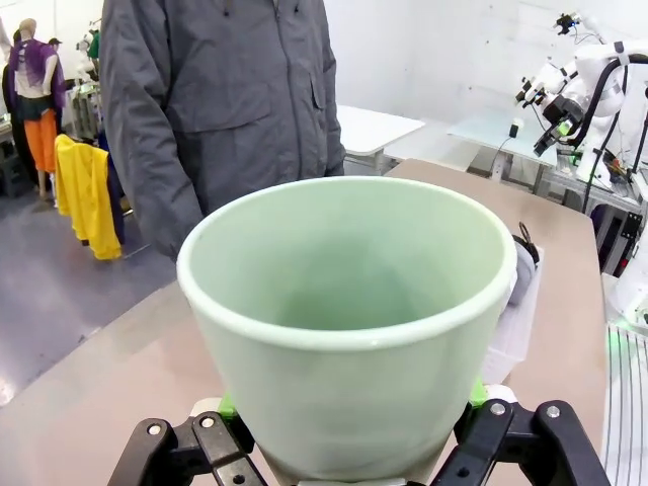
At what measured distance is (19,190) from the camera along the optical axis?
2.75 m

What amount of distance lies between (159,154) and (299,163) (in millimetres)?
277

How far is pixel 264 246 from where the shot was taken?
113 mm

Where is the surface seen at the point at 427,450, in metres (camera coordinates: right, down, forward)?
(0.028, 0.054, 0.086)

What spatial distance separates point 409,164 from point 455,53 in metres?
2.52

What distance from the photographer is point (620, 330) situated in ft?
2.17

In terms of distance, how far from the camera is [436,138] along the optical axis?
5.777ft

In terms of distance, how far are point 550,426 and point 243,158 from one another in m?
0.58

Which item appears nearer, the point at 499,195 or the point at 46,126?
the point at 499,195

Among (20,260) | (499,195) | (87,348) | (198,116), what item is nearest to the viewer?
(198,116)

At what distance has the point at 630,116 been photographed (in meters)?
1.92

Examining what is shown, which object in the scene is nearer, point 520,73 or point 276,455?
point 276,455

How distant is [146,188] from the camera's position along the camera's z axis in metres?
0.47

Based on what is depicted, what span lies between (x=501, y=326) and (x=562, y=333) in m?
0.11

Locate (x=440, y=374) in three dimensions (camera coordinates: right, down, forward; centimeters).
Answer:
(2.3, 2.5, 6.7)

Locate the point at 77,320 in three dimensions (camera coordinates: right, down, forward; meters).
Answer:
(-1.236, 0.359, 1.519)

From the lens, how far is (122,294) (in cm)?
170.4

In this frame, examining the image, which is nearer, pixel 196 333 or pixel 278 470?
pixel 278 470

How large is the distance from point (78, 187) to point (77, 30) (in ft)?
12.63

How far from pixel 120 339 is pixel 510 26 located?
3495mm

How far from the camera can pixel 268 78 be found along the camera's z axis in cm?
55.5

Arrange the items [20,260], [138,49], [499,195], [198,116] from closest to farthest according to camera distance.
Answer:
[138,49]
[198,116]
[499,195]
[20,260]

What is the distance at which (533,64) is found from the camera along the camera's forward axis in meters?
2.46
